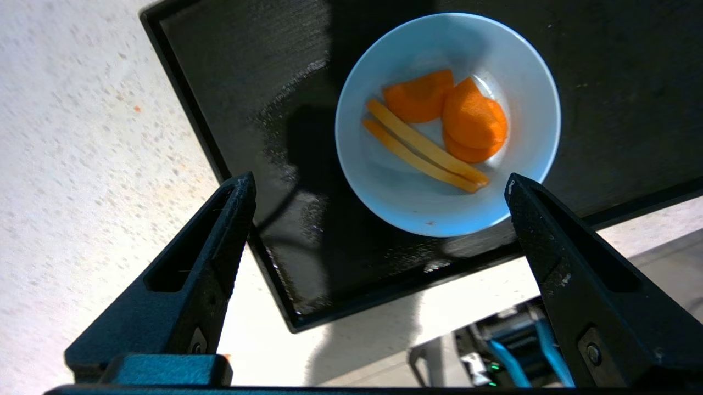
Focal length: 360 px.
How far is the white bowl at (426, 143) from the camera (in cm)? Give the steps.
Real span ≈ 12.7 cm
Edges: (366, 206), (527, 41)
Span in the image = √((527 - 366)² + (206 - 41)²) = 231 px
Depth = focal length · real span / span in the image = 360 · 12.7 / 231 = 19.8 cm
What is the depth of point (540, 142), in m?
0.205
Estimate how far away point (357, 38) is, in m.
0.248
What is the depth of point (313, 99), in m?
0.260
